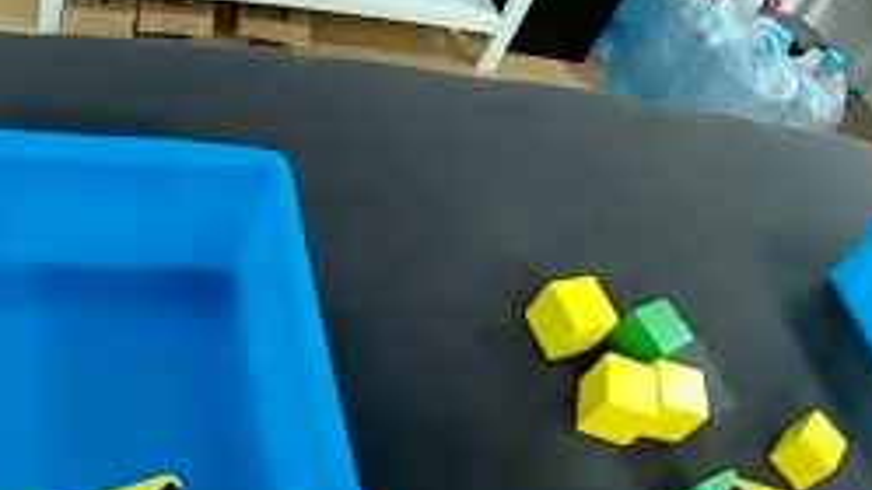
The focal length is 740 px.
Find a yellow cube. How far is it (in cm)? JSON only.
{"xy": [569, 313], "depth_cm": 36.4}
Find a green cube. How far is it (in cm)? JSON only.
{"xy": [653, 330], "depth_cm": 37.7}
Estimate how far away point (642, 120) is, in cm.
58.7
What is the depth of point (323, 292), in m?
0.346
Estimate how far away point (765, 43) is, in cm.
181.4
